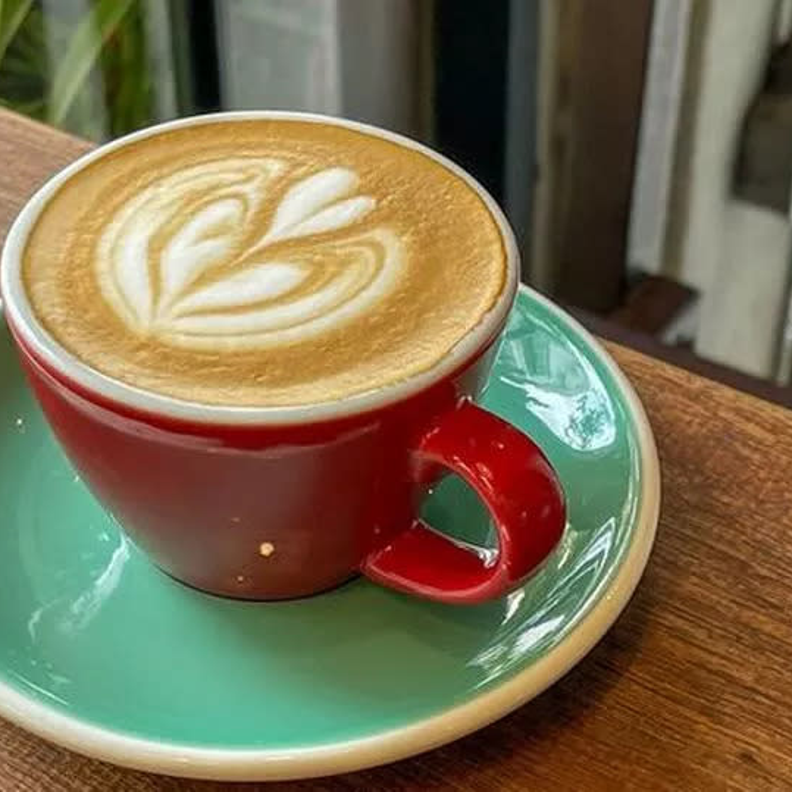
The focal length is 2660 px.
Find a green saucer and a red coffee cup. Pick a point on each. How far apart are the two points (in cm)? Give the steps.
Green saucer: at (213, 654), depth ≈ 51.3 cm
Red coffee cup: at (300, 456), depth ≈ 48.4 cm
Difference across the image ≈ 4.3 cm
Depth difference = 51.3 - 48.4 = 2.9 cm
Distance = √(difference across the image² + depth difference²) = √(4.3² + 2.9²) = 5.2 cm
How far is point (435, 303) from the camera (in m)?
0.506
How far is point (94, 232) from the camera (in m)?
0.524
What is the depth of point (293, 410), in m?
0.477
